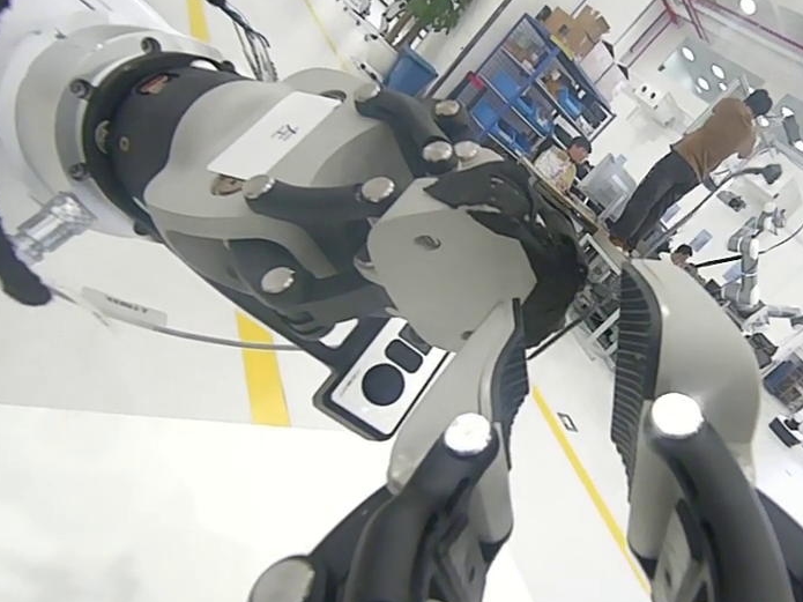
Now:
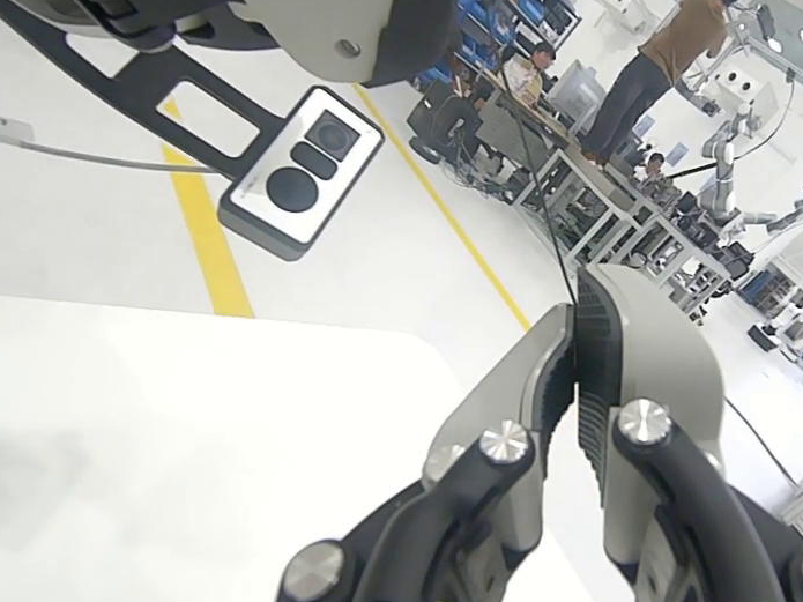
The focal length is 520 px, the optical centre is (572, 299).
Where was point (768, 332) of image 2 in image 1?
[791, 426]
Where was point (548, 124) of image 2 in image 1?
[578, 208]
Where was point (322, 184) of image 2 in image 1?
[408, 377]
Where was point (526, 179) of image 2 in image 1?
hidden
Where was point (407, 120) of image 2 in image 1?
hidden
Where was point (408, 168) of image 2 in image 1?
hidden
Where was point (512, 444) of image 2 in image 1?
moved
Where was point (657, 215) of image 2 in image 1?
hidden
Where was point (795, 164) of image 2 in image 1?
out of view
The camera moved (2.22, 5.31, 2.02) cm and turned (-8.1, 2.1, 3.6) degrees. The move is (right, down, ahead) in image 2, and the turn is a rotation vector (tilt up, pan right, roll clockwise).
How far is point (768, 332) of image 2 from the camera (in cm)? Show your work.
Match in image 1: (791, 426)
Lens distortion: small
Corrected for the turn = (791, 426) rotated by (8.1, -2.1, -3.6) degrees = (769, 336)
Shift in y = 336 − 332 = 4 px, too small to triangulate
Depth by eye ≈ 633.2 cm
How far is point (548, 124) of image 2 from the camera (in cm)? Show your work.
Match in image 1: (578, 208)
Lens distortion: small
Corrected for the turn = (578, 208) rotated by (8.1, -2.1, -3.6) degrees = (550, 130)
Shift in y = 130 − 124 = 6 px, too small to triangulate
Depth by eye ≈ 401.6 cm
